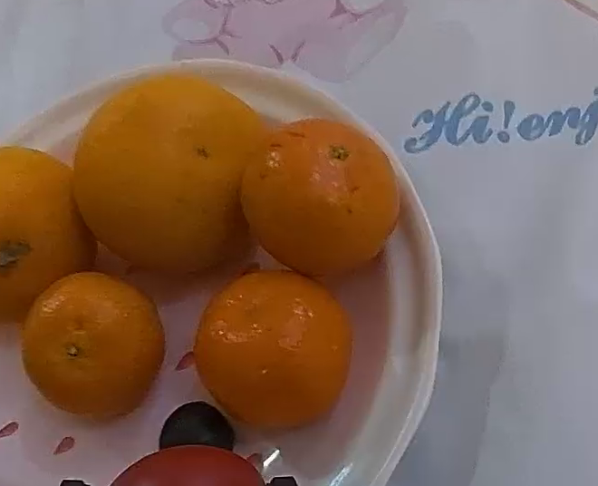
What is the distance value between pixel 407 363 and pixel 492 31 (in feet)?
0.438

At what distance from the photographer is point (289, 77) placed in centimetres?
18.6

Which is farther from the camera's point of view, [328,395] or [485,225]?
[485,225]

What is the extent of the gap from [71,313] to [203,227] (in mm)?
46

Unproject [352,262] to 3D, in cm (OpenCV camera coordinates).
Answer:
(1.4, 0.5, 14.6)

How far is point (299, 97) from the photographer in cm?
18.4

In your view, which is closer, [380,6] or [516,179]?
[516,179]

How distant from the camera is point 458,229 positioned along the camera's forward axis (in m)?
0.166

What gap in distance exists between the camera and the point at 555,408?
5.23 inches

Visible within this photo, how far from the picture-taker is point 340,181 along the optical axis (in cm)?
13.9

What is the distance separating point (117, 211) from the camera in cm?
15.8

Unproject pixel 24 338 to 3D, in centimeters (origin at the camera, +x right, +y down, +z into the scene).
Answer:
(-8.2, 2.7, 15.2)

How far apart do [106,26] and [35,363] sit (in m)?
0.173

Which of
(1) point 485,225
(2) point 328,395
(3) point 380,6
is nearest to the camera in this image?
(2) point 328,395

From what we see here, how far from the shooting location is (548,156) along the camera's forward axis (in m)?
0.168

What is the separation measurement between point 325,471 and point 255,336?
0.040 metres

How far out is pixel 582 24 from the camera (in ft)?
0.618

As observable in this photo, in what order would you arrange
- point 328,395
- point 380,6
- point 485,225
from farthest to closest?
point 380,6 → point 485,225 → point 328,395

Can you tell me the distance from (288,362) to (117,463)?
74 mm

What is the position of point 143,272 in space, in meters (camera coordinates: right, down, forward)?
(-0.050, 0.009, 0.177)

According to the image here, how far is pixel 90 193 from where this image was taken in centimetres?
16.1

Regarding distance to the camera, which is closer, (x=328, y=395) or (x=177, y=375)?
(x=328, y=395)

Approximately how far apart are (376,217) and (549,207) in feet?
0.198
